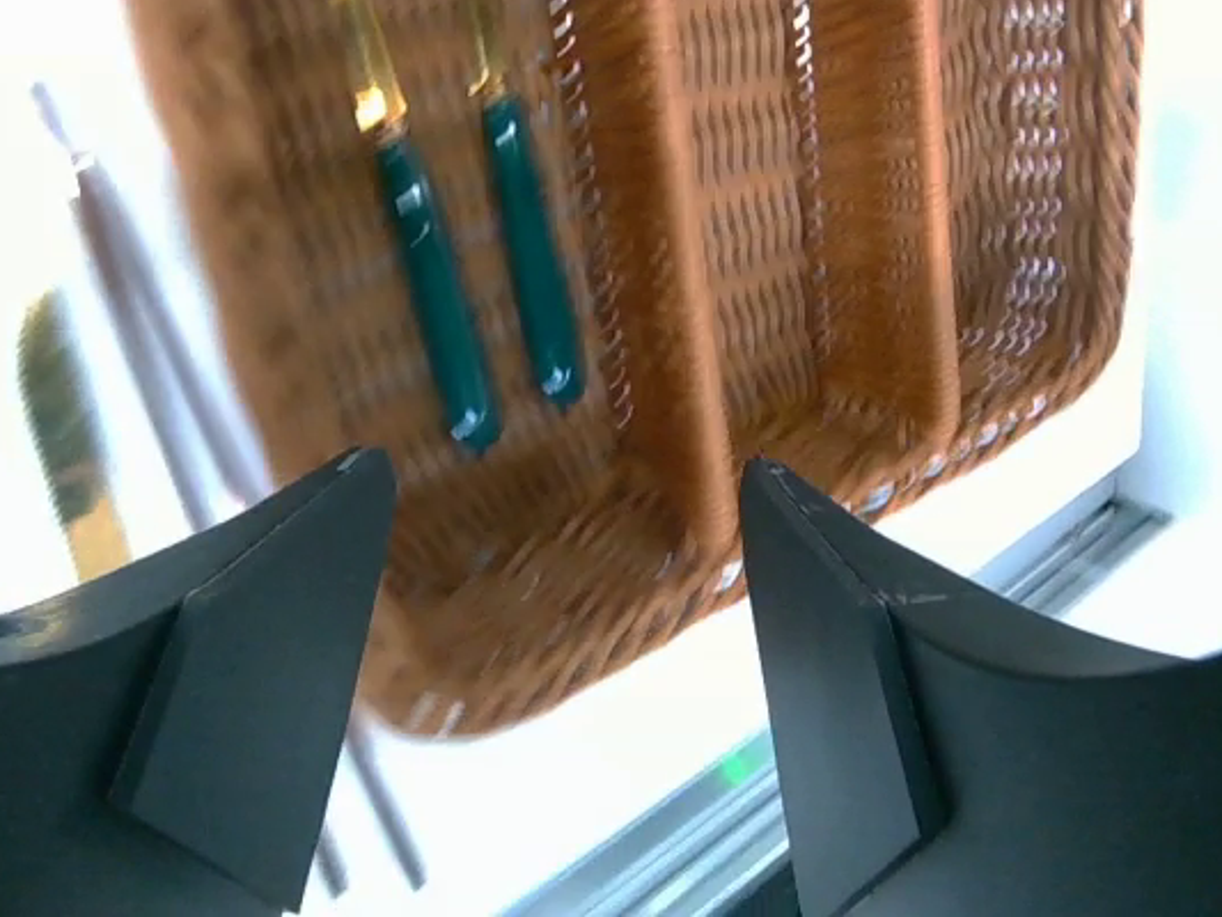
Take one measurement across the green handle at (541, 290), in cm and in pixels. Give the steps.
Real size: about 8.4 cm
Edges: (504, 96), (564, 407)
Apparent size = sqrt((564 - 504)^2 + (407 - 96)^2) = 317 px
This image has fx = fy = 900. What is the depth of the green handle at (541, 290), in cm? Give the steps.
Depth = focal length * real size / apparent size = 900 * 8.4 / 317 = 23.8 cm
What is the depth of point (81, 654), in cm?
6.6
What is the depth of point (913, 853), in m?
0.071
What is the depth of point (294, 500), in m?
0.118
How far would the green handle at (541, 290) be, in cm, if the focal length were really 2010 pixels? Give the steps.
Depth = focal length * real size / apparent size = 2010 * 8.4 / 317 = 53.3 cm
